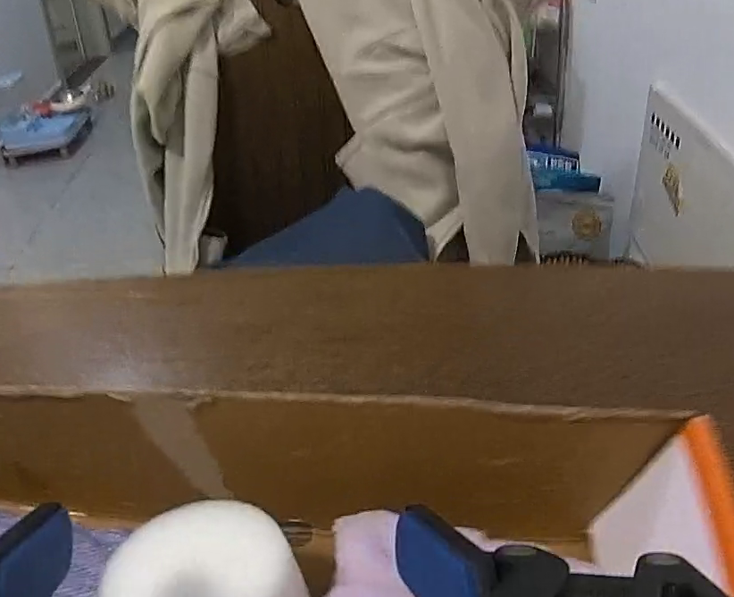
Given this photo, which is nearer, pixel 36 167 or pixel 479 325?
pixel 479 325

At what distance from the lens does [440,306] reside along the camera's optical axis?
14.41 inches

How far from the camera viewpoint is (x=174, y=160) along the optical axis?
84.1 centimetres

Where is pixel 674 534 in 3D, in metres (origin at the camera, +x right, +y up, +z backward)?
(0.103, -0.072, -0.190)

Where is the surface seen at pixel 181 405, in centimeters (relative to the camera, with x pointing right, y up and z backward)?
(-6.2, -3.6, -21.5)

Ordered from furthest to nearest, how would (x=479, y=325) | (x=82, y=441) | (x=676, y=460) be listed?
(x=479, y=325) → (x=82, y=441) → (x=676, y=460)

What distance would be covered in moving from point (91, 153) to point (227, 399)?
2534mm

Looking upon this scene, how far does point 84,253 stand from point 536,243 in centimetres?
140.9

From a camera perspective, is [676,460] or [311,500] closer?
[676,460]

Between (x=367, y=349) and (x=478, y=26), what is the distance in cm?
57.5

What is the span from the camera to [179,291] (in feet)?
1.245

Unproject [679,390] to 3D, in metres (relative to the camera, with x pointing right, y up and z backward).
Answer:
(0.162, -0.042, -0.312)

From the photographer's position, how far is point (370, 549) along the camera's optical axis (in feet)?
0.638

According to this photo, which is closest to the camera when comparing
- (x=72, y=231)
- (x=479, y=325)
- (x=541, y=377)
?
(x=541, y=377)

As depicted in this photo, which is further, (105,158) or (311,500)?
(105,158)

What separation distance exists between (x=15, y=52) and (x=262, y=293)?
2827 millimetres

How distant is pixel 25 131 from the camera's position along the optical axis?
2.394 metres

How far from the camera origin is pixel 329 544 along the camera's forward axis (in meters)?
0.242

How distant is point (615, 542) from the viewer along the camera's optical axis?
0.728 feet

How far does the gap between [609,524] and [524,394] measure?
0.091 m

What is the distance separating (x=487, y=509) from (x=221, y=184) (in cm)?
72.4

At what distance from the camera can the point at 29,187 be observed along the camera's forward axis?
7.362 feet

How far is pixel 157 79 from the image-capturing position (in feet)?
2.533
